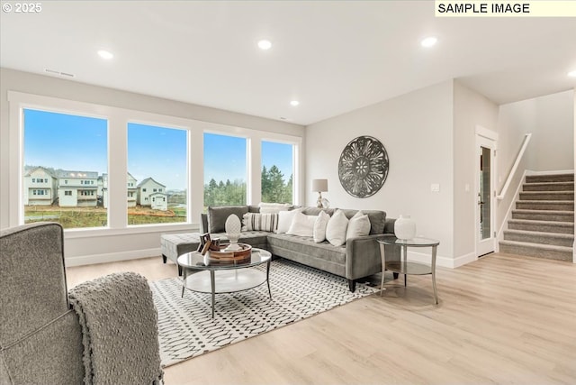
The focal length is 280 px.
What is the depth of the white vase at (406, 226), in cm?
289.8
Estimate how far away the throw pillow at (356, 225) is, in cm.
319.3
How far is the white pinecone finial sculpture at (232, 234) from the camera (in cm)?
284.8
